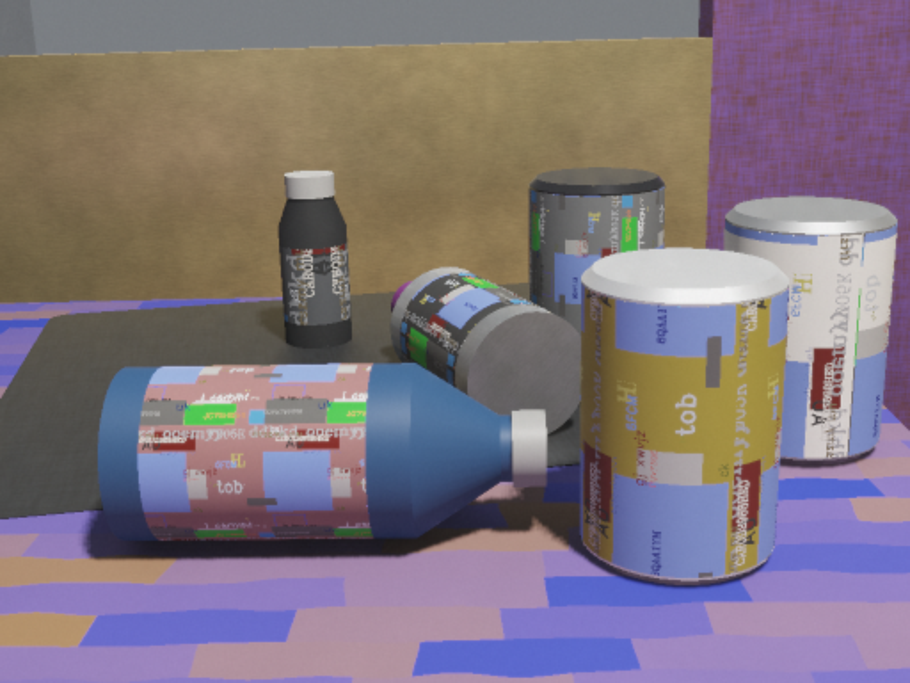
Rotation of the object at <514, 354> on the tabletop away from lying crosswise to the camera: 67 deg
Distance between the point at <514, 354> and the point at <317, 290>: 20.2 cm
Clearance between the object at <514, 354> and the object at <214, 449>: 5.2 cm
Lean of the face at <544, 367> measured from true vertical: 0 deg
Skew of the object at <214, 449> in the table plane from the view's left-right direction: 2 deg
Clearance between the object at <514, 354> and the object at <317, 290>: 4.9 cm
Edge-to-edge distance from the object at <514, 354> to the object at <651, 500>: 8.5 cm
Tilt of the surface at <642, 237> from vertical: 0 deg
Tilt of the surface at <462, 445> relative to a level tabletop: 69 deg
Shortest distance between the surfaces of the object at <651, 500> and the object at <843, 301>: 5.7 cm
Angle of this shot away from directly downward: 74 deg
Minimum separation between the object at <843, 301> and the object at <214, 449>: 10.9 cm
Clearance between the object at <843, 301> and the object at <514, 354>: 6.1 cm
